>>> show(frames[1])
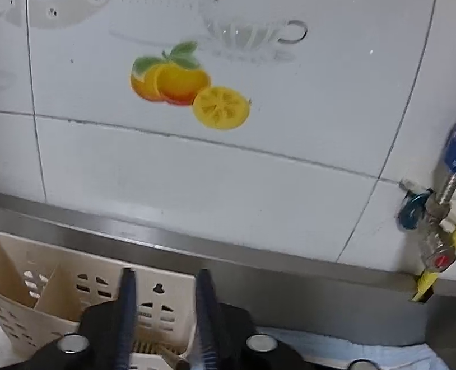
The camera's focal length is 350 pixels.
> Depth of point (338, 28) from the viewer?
approx. 23.2 centimetres
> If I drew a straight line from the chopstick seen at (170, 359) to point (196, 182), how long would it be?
approx. 16.0 centimetres
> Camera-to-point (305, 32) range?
approx. 23.6 centimetres
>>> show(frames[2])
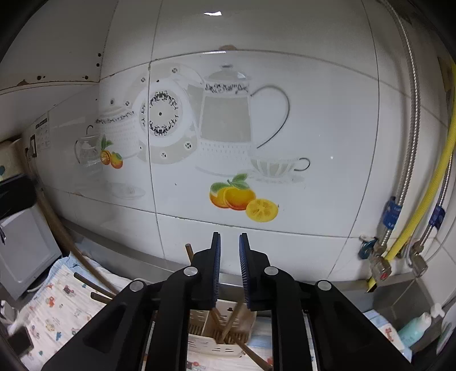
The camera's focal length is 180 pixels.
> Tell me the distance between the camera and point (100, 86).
approx. 21.0 centimetres
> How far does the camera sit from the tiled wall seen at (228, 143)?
approx. 21.7 centimetres
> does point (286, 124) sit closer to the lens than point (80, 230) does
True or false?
true
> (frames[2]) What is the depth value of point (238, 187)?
approx. 23.8 centimetres
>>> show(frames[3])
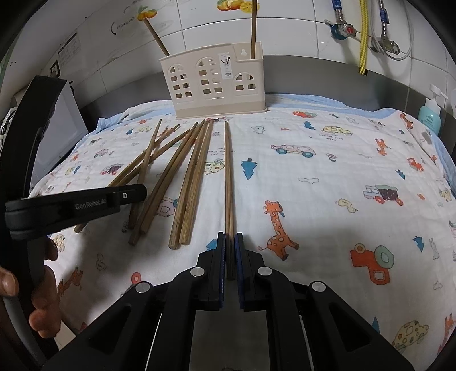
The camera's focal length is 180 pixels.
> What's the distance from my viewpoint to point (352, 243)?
approx. 10.8 centimetres
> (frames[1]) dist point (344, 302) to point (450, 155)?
approx. 20.0 centimetres
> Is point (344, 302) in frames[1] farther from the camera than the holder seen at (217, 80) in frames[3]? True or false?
true
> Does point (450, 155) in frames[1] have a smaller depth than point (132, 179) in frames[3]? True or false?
false
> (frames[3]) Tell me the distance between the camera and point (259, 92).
approx. 28.2 centimetres
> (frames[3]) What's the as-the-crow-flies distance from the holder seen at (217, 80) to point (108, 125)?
approx. 41.9 centimetres
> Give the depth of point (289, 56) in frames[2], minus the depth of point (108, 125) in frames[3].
-29.6 centimetres
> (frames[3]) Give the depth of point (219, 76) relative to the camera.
approx. 26.1 centimetres
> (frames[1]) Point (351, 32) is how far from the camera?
approx. 23.2 centimetres
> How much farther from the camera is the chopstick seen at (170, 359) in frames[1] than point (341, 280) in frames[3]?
16.0 centimetres
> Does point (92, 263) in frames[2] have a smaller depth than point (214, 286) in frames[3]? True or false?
false
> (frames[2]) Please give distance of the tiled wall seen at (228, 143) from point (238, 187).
approx. 6.1 centimetres
